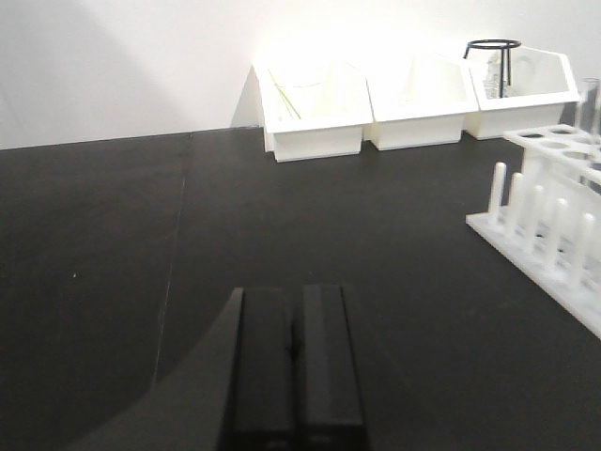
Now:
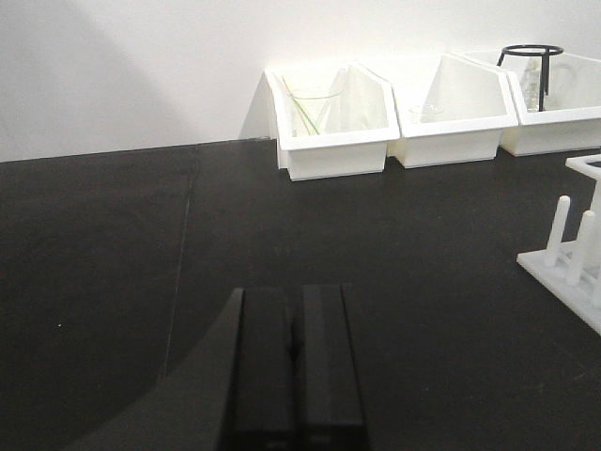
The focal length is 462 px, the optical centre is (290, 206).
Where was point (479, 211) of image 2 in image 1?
[440, 185]
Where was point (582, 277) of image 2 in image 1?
[516, 231]
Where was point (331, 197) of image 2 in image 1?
[311, 175]
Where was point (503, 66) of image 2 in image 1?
[468, 58]
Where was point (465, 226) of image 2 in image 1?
[426, 197]
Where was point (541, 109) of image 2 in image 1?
[501, 97]
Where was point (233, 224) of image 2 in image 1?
[224, 197]
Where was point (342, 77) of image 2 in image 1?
[324, 69]
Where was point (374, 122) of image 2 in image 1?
[351, 108]
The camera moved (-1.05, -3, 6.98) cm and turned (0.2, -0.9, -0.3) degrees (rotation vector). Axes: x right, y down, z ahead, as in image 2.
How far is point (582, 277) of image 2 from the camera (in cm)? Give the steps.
In image 1: (516, 231)
Lens distortion: small
Without the rotation = (516, 231) rotated by (-0.2, 0.9, 0.3) degrees = (525, 234)
Disparity in x = 525 - 582 = -57 px
Pixels from centre = 525 - 290 = 235 px
Depth = (focal length * move right - pixels from centre * move ahead) / disparity = (462 * (-1.05) - 235 * 6.98) / (-57) = (-485.1 - 1640.3) / (-57) = -2125.4 / (-57) = 37.3 cm
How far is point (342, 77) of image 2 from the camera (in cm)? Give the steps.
In image 1: (324, 69)
Lens distortion: small
Without the rotation = (324, 69) rotated by (-0.2, 0.9, 0.3) degrees = (332, 71)
Disparity in x = 332 - 342 = -10 px
Pixels from centre = 332 - 290 = 42 px
Depth = (focal length * move right - pixels from centre * move ahead) / disparity = (462 * (-1.05) - 42 * 6.98) / (-10) = (-485.1 - 293.16) / (-10) = -778.26 / (-10) = 77.8 cm
